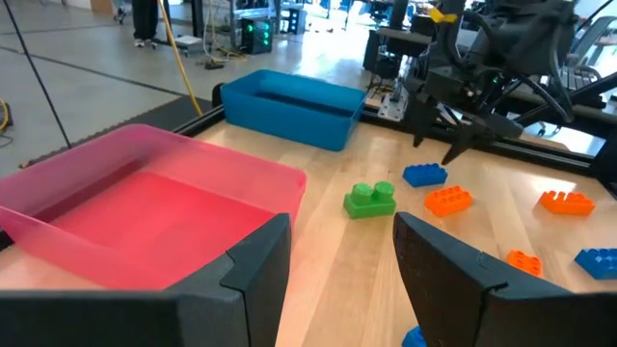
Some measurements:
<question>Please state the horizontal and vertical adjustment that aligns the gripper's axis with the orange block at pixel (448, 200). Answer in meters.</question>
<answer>The gripper should go 0.184 meters right and 0.127 meters down.</answer>
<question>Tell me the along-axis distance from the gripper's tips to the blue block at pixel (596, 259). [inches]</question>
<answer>Looks like 8.6 inches.</answer>
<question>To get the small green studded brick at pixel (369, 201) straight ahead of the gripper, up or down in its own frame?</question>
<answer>It's down.</answer>
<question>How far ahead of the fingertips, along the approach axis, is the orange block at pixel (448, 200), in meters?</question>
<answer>0.307 meters forward.</answer>
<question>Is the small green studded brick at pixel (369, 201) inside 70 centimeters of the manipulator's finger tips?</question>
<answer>Yes.</answer>
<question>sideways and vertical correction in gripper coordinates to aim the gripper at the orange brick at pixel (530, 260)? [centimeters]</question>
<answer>The alignment correction needed for the orange brick at pixel (530, 260) in the gripper's own frame is 23.8 centimeters right and 15.4 centimeters down.</answer>
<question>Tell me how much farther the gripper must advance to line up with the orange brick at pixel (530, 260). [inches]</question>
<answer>Roughly 7.9 inches ahead of the tips.</answer>
